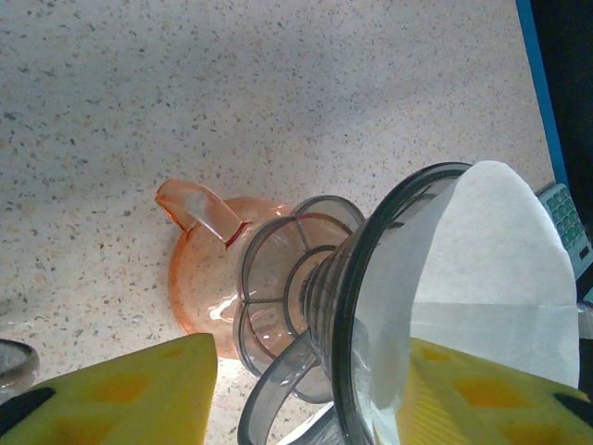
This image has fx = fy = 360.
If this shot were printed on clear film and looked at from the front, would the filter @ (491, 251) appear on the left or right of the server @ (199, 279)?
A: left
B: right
B
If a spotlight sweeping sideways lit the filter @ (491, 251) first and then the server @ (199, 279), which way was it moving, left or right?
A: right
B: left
B
